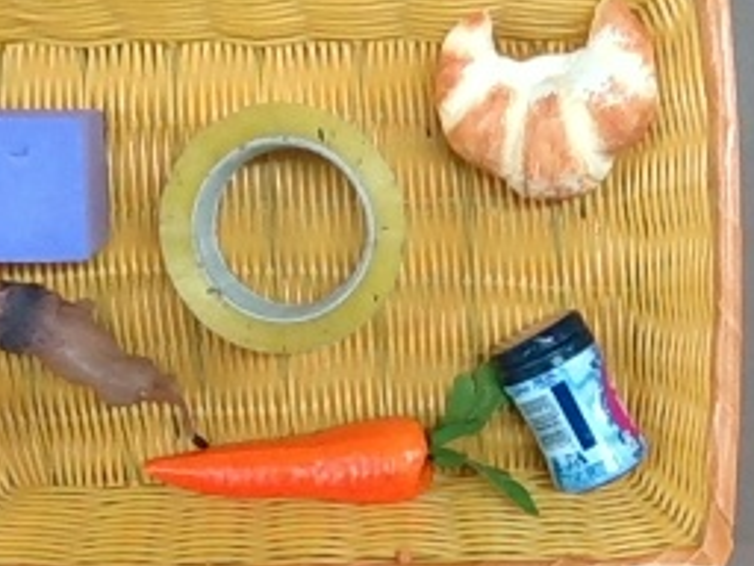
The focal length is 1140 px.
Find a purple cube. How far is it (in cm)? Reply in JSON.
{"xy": [25, 172], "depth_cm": 49.2}
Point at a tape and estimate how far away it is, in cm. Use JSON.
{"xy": [266, 325], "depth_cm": 52.6}
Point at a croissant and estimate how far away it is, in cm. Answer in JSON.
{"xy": [549, 119], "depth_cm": 49.9}
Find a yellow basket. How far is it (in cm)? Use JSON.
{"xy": [13, 487], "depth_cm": 58.1}
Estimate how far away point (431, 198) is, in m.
0.559
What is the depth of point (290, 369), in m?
0.578
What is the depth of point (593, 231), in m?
0.559
